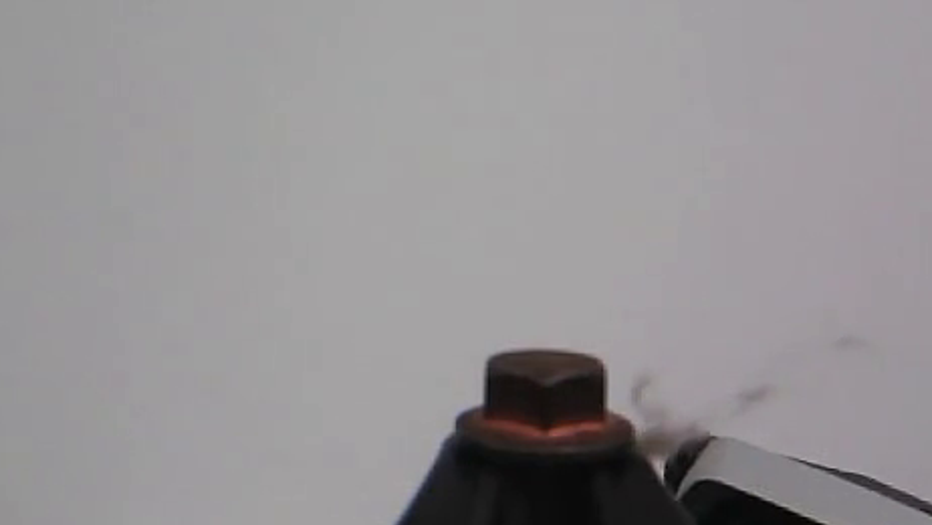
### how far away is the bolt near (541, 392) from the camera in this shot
4.2in

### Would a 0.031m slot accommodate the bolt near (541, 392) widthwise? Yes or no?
Yes

